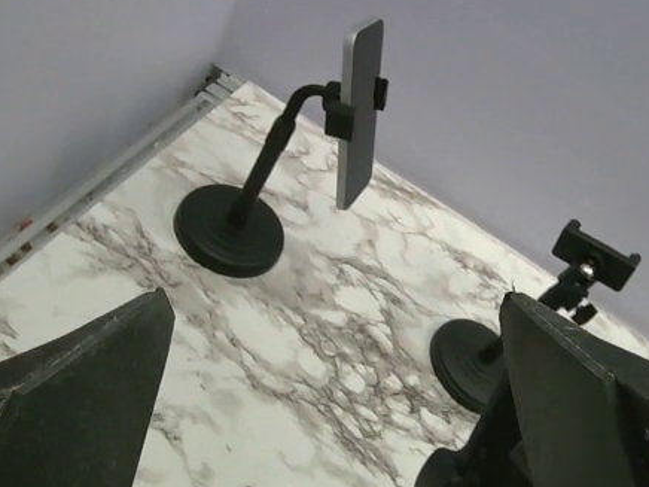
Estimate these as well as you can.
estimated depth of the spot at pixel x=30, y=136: 481 mm
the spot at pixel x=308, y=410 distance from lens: 508 mm
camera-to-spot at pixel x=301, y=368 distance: 534 mm
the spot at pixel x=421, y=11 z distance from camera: 685 mm
